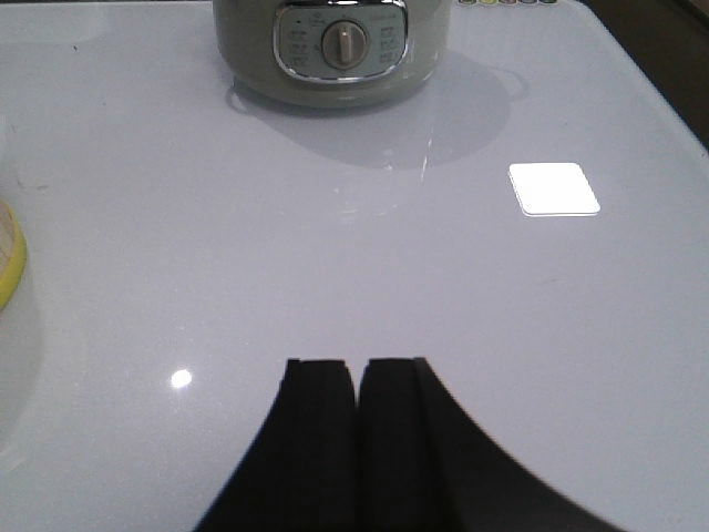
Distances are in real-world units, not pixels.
need distance the point at [291, 366] to the point at [343, 84]
43.7 centimeters
Distance of the point at [92, 482] from the lens?
30.5 centimeters
Is the point at [217, 367] nearer the camera than the point at [343, 84], or is it the reverse?
the point at [217, 367]
What's the depth to the point at [291, 366]?
11.2 centimeters
